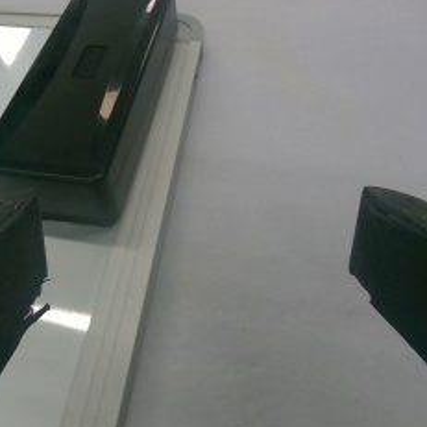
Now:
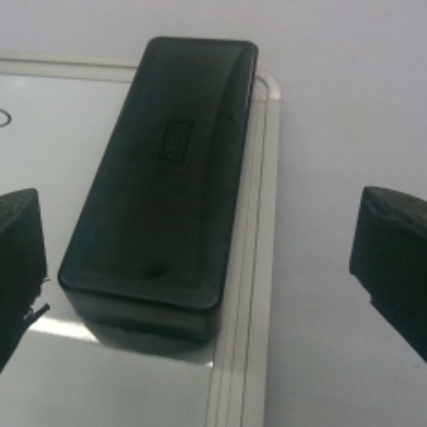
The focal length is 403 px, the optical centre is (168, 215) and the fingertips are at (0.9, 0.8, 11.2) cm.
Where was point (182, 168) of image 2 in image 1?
[91, 82]
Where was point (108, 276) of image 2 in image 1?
[17, 160]
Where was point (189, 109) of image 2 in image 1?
[105, 38]
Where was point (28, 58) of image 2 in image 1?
out of view
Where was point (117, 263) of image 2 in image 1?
[24, 150]
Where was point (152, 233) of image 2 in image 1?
[57, 128]
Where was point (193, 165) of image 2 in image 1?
[100, 79]
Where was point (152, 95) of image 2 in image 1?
[75, 26]
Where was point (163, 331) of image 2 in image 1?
[71, 216]
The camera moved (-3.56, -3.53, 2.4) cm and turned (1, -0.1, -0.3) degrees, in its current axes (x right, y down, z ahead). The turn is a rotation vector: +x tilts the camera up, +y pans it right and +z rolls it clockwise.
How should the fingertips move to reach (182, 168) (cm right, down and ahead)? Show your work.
In image 1: (91, 82)
Lens distortion: small
With the camera's turn undone = (91, 82) rotated by (-1, 0.1, 0.3) degrees = (93, 89)
Parallax in x = 93 - 182 = -89 px
Pixels from centre = 93 - 168 = -75 px
Depth = (focal length * move right - pixels from centre * move ahead) / parallax = (403 * (-3.56) - (-75) * 2.4) / (-89) = (-1434.68 - (-180)) / (-89) = -1254.68 / (-89) = 14.1 cm
Right of the camera = (x - centre x) * depth / focal length = (182 - 168) * 14.1 / 403 = 0.5 cm
Down from the camera = (y - centre y) * depth / focal length = (168 - 215) * 14.1 / 403 = -1.6 cm
Offset = (right, down, depth) - fingertips = (0.5, -1.6, 14.1) - (0.9, 0.8, 11.2) = (-0.4, -2.4, 2.9) cm
Is that point where the fingertips would close? no
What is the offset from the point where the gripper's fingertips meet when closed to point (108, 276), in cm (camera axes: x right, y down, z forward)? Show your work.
In image 1: (17, 160)
Lens distortion: small
With the camera's turn undone = (17, 160) rotated by (-1, 0.1, 0.3) degrees = (18, 166)
Parallax in y = 166 - 276 = -110 px
Pixels from centre = 166 - 215 = -49 px
Depth = (focal length * move down - pixels from centre * move ahead) / parallax = (403 * (-3.53) - (-49) * 2.4) / (-110) = (-1422.59 - (-117.6)) / (-110) = -1304.99 / (-110) = 11.9 cm
Right of the camera = (x - centre x) * depth / focal length = (108 - 168) * 11.9 / 403 = -1.8 cm
Down from the camera = (y - centre y) * depth / focal length = (276 - 215) * 11.9 / 403 = 1.8 cm
Offset = (right, down, depth) - fingertips = (-1.8, 1.8, 11.9) - (0.9, 0.8, 11.2) = (-2.7, 1.0, 0.7) cm
Is that point where the fingertips would close? maybe
